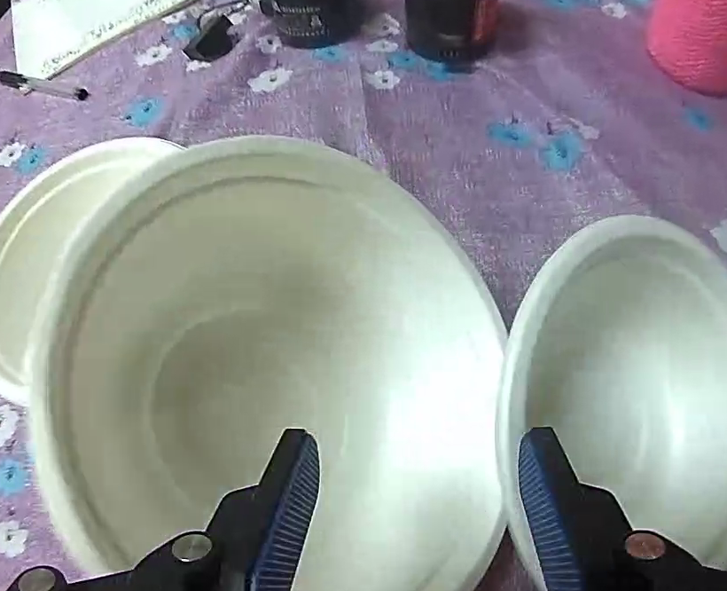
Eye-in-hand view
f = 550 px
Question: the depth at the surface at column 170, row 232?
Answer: 0.144 m

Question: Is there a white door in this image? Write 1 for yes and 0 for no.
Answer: 0

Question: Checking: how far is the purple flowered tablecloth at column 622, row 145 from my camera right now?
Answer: 0.263 m

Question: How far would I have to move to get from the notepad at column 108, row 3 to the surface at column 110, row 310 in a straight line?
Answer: 0.400 m

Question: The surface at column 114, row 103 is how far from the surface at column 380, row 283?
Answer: 0.259 m

